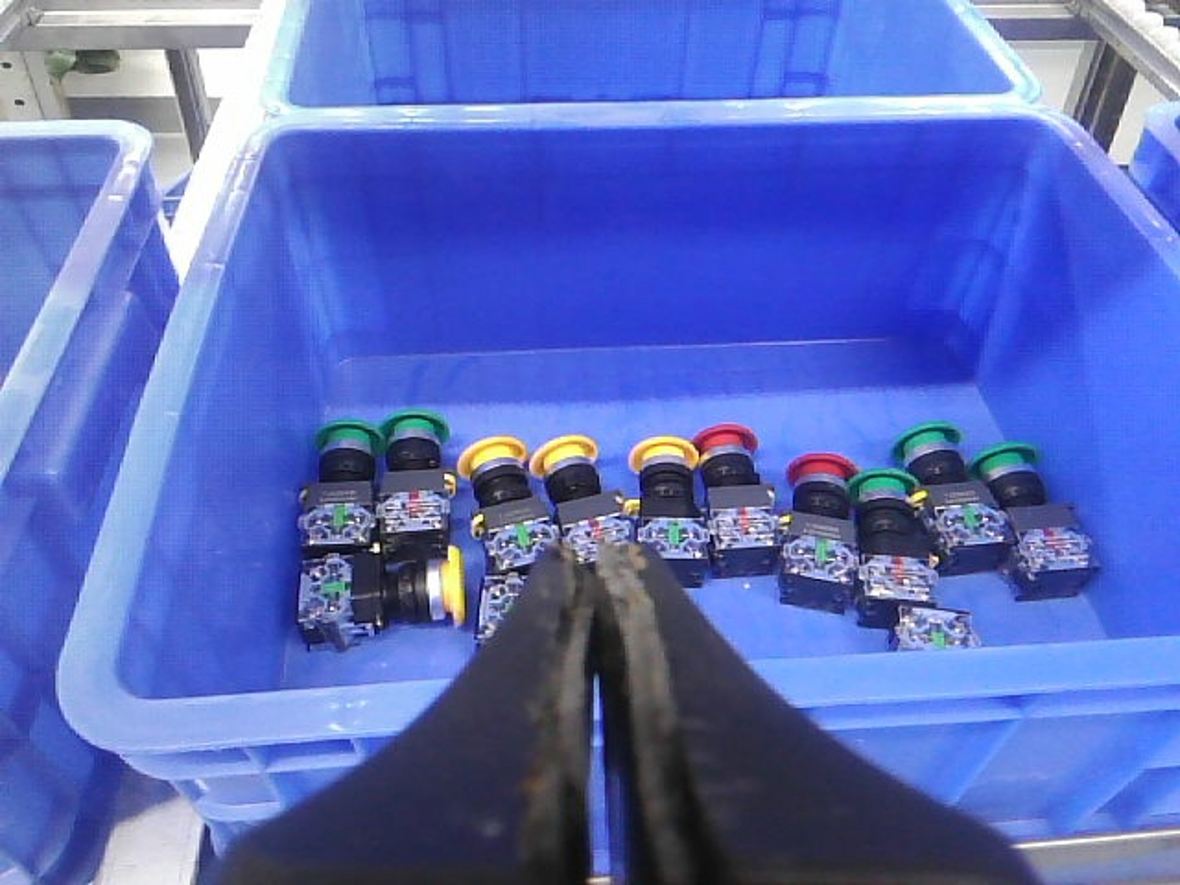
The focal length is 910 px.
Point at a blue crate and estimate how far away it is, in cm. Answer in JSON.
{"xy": [345, 50], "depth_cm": 63.7}
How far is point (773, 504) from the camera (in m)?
0.464
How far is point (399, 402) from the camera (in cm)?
53.5
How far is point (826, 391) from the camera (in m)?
0.557
